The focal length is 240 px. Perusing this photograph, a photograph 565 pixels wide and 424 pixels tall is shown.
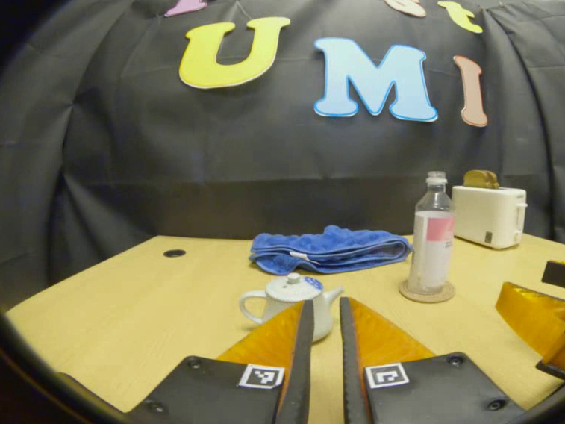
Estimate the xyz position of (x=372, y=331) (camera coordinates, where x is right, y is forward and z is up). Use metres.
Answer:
(0.041, 0.098, -0.068)

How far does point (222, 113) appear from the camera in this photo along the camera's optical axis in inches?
23.49

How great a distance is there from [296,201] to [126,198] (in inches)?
21.47

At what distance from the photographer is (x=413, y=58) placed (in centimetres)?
51.6

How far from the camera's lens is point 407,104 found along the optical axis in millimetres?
547

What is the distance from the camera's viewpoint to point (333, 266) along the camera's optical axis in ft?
1.514

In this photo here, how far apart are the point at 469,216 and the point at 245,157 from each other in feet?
2.035

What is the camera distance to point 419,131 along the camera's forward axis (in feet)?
1.855

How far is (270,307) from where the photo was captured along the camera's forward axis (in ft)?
0.757

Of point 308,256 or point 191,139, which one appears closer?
point 308,256

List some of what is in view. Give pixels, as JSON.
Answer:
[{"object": "lidded teapot", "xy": [289, 300]}]

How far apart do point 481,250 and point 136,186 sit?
971 mm

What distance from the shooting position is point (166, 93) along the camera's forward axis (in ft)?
1.866

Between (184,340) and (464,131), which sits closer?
(184,340)

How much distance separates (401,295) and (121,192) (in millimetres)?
804

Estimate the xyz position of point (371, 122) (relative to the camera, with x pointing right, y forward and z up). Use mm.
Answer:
(236, 576, 280)

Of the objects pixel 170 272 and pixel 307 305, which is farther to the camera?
pixel 170 272

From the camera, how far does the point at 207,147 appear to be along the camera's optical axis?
0.614 meters
